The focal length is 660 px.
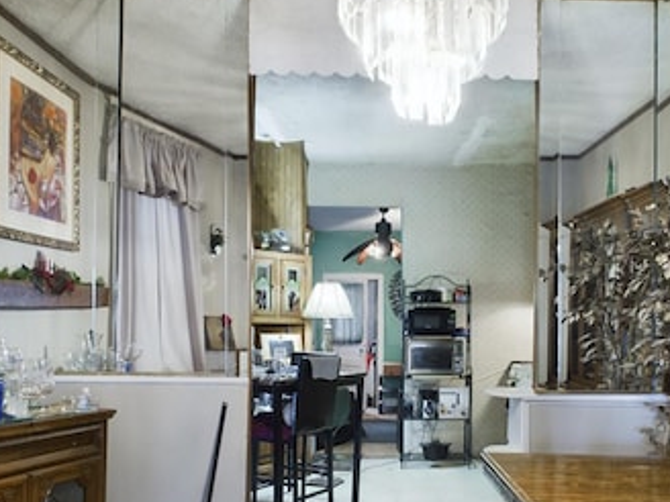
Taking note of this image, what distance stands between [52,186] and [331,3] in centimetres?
159

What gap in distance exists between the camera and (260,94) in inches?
192

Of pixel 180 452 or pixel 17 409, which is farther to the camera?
pixel 180 452

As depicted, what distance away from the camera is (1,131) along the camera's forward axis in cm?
319

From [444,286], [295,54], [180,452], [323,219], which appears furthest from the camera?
[323,219]

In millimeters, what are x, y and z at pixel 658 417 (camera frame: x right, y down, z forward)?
(1477, 757, 2848)

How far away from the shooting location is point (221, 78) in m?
3.34

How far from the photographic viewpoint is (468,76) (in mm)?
2281

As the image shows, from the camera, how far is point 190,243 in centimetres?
337

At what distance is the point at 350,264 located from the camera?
345 inches

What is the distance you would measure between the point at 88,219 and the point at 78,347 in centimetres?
62

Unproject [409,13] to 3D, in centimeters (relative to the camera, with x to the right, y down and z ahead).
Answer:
(23, -70, 207)

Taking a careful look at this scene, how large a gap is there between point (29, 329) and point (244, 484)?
122 centimetres

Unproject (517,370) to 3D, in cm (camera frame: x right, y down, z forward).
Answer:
(165, 108, 575)

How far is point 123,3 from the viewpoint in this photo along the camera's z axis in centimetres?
331

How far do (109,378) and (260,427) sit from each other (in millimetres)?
1293

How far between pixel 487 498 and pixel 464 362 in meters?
1.55

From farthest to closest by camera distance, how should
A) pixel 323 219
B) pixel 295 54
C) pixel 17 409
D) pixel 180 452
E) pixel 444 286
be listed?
pixel 323 219 > pixel 444 286 > pixel 295 54 > pixel 180 452 > pixel 17 409

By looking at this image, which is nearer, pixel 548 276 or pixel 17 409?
pixel 17 409

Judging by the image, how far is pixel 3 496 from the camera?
2.29m

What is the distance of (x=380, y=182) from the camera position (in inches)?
253

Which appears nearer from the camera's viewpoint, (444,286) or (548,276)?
(548,276)

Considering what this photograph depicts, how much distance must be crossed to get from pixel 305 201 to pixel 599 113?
3098mm
